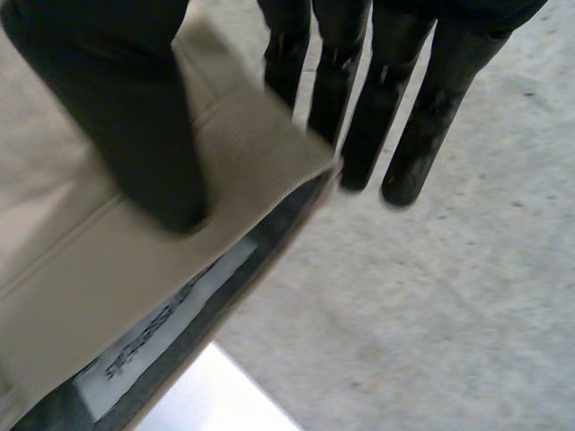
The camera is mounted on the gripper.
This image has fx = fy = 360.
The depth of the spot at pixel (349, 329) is 51.4 centimetres.
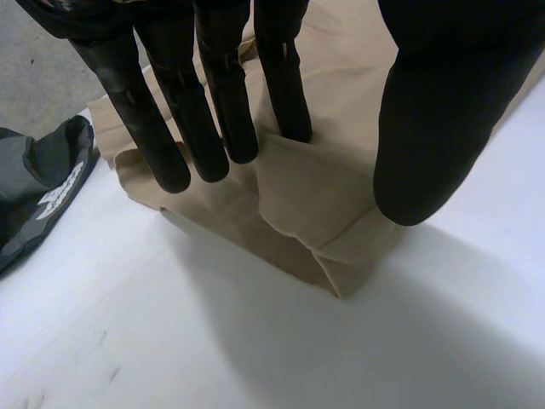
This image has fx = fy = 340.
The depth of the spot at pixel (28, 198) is 31.5 centimetres.
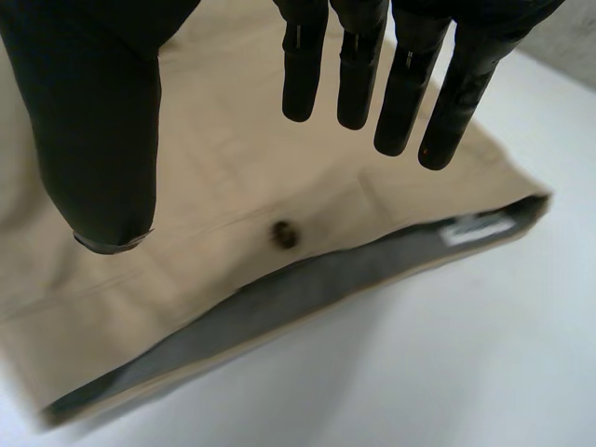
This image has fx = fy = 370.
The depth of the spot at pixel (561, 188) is 36.9 centimetres.
